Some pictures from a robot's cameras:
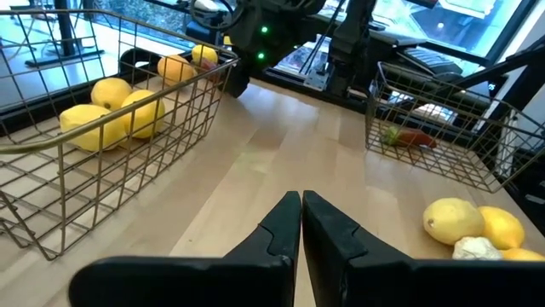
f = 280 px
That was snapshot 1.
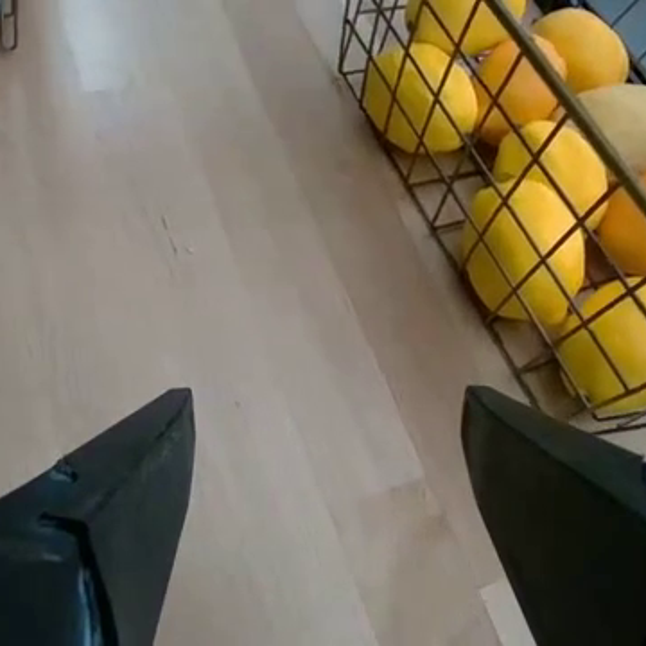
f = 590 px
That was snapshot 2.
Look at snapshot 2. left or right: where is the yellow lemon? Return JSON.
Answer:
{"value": "right"}
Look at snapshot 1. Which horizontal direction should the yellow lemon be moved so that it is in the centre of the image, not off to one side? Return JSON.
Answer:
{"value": "left"}
